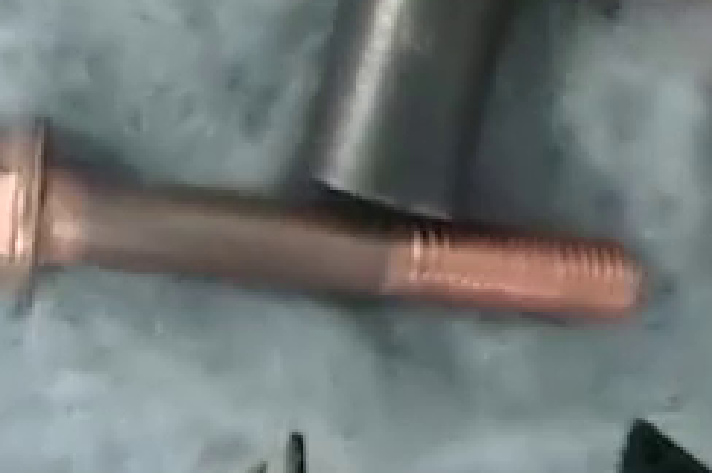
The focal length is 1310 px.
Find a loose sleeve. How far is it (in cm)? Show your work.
Pixel: (418, 30)
Opposite edges: (337, 11), (498, 54)
Apparent span = √((498 − 337)² + (54 − 11)²) = 167 px
Physical span ≈ 1.7 cm
Distance from the camera = focal length × physical span ÷ apparent span = 1310 × 1.7 ÷ 167 = 13.3 cm
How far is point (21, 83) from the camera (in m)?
0.137
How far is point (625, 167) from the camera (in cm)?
14.3
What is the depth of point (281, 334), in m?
0.143
